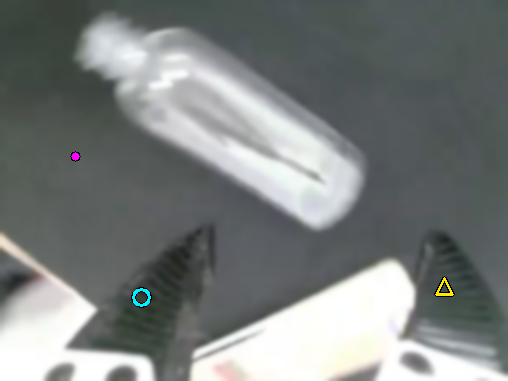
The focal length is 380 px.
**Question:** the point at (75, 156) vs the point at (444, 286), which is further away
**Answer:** the point at (75, 156)

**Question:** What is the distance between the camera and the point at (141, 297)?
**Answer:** roughly 97 mm

